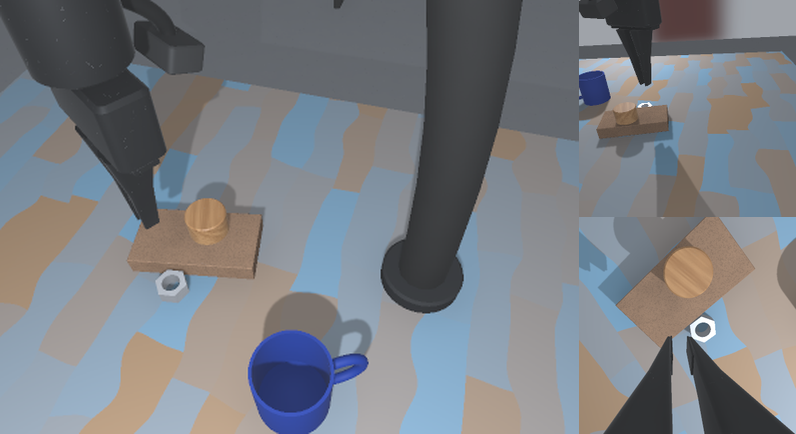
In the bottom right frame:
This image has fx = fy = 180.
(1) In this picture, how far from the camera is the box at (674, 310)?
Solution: Roughly 219 mm.
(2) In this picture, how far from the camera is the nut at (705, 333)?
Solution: Roughly 252 mm.
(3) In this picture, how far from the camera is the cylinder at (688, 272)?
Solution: Roughly 176 mm.
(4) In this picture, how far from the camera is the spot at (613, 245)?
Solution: Roughly 210 mm.
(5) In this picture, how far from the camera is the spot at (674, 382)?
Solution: Roughly 286 mm.
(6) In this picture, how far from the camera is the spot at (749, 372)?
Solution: Roughly 292 mm.
